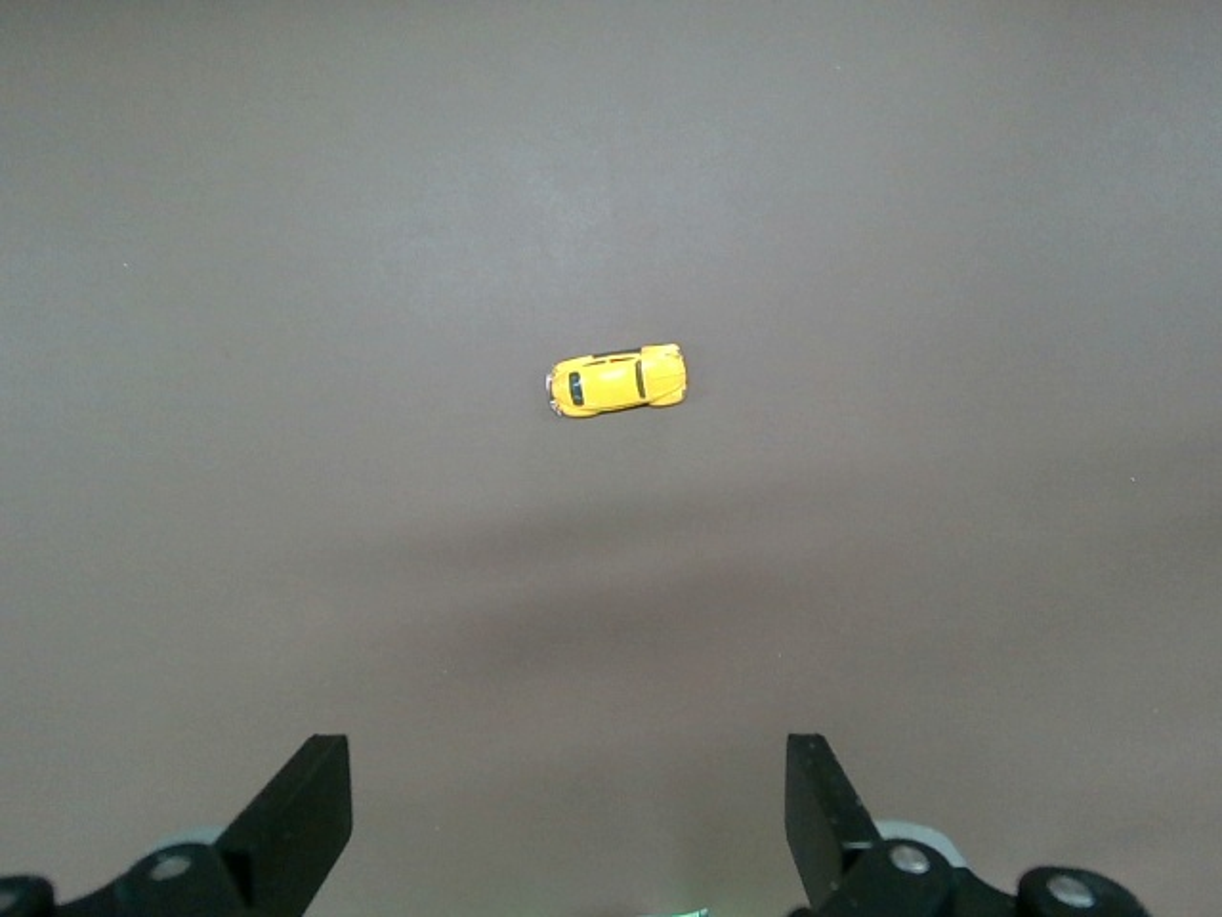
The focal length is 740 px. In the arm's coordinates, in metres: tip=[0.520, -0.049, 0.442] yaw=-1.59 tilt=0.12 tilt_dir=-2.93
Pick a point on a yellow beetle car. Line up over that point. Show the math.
Yellow beetle car: at (617, 381)
Going straight down, the gripper lands at: (589, 432)
Gap right in the image: about 0.023 m
Gap up in the image: about 0.044 m
Image right, in the arm's axes = (cos(yaw), sin(yaw)) = (cos(-1.59), sin(-1.59)) = (-0.019, -1.000)
Image up, in the arm's axes = (-sin(yaw), cos(yaw)) = (1.000, -0.019)
Move = gap right * image right + gap up * image up = 0.023 * (-0.019, -1.000) + 0.044 * (1.000, -0.019) = (0.044, -0.024) m
Goal = tip + move = (0.520, -0.049) + (0.044, -0.024) = (0.564, -0.073) m
Distance to move = sqrt(0.044^2 + (-0.024)^2) = 0.050 m
Lined up already (within 0.02 m)? 0.050 >= 0.02, so no
